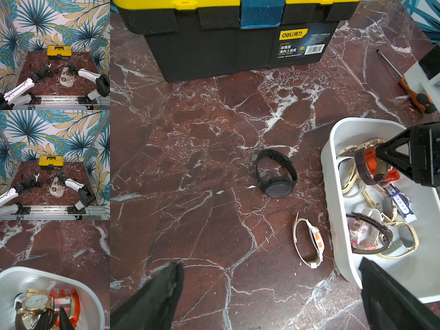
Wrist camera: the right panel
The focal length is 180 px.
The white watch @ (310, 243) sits 0.21 meters from the gripper's fingertips.
